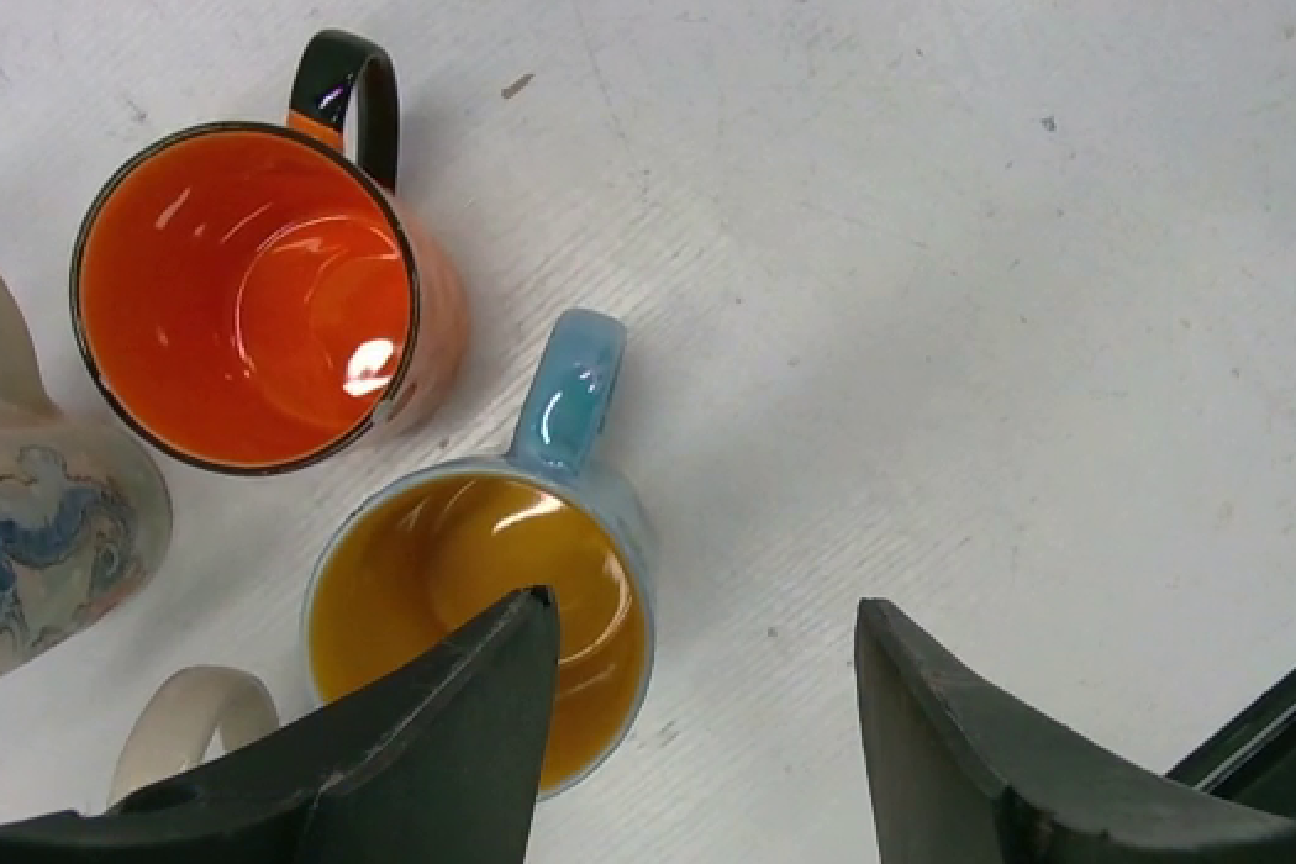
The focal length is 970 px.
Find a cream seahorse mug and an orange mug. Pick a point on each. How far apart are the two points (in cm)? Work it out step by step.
Cream seahorse mug: at (60, 512), depth ≈ 26.3 cm
Orange mug: at (262, 307), depth ≈ 31.7 cm
Difference in the image plane ≈ 7.3 cm
Depth difference = 31.7 - 26.3 = 5.4 cm
Straight-line distance = sqrt(difference in the image plane^2 + depth difference^2) = sqrt(7.3^2 + 5.4^2) = 9.1 cm
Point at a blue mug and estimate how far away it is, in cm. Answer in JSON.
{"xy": [438, 544], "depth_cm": 32.8}
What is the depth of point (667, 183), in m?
0.33
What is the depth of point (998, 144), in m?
0.34
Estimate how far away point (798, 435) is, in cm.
34.4
